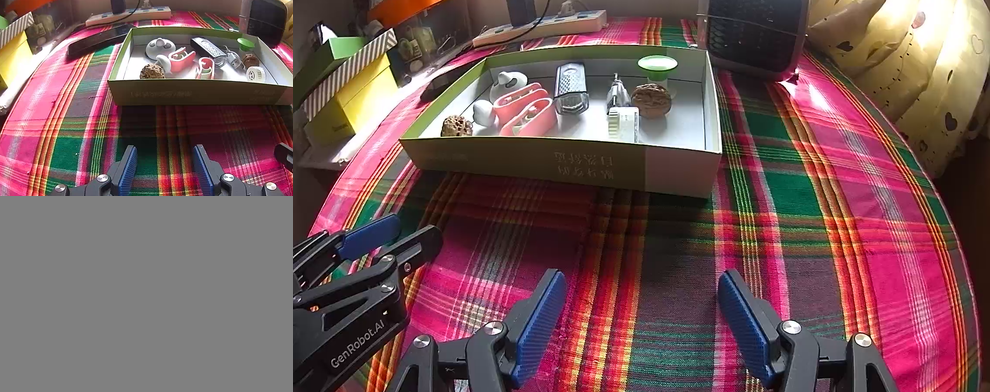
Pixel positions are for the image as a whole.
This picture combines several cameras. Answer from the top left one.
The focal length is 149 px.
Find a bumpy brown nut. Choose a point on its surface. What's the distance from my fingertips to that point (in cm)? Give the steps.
Where the fingertips would meet: at (164, 150), depth ≈ 13.1 cm
Bumpy brown nut: at (152, 71), depth ≈ 15.1 cm
Forward = object depth − fingertip depth = 15.1 − 13.1 = 2.0 cm
Right of the fingertips ≈ -1.3 cm
Down from the fingertips ≈ -7.6 cm
Total distance = √(forward² + right² + down²) = √(2.0² + (-1.3)² + (-7.6)²) = 8.0 cm
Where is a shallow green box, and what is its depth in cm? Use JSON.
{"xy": [201, 94], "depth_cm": 14.3}
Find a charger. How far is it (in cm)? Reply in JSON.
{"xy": [118, 3], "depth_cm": 33.0}
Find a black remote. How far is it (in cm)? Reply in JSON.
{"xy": [207, 48], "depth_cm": 19.5}
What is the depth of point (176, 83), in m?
0.13
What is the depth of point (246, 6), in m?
0.22
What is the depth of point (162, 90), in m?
0.14
